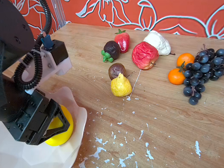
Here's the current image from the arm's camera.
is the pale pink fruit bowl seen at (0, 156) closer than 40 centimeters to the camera Yes.
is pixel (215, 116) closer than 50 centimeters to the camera Yes.
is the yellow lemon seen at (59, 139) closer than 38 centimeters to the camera Yes.
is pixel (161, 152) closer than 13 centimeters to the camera No.
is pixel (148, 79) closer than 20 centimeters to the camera No.
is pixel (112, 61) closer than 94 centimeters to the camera Yes.
